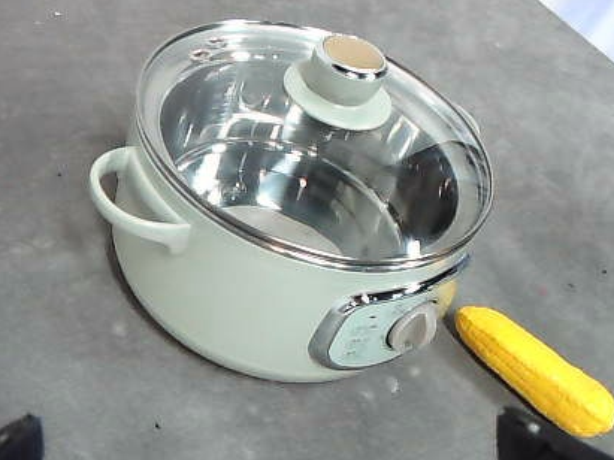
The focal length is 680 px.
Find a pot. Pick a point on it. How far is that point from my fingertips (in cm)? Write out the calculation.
Where the fingertips would meet: pixel (270, 433), depth ≈ 13.3 cm
Pot: pixel (232, 288), depth ≈ 39.0 cm
Forward = object depth - fingertip depth = 39.0 - 13.3 = 25.7 cm
Right of the fingertips ≈ -2.2 cm
Down from the fingertips ≈ -3.1 cm
Distance = √(forward² + right² + down²) = √(25.7² + (-2.2)² + (-3.1)²) = 26.0 cm
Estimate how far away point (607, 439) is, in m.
0.517
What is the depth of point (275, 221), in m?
0.561
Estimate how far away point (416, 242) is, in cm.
49.6
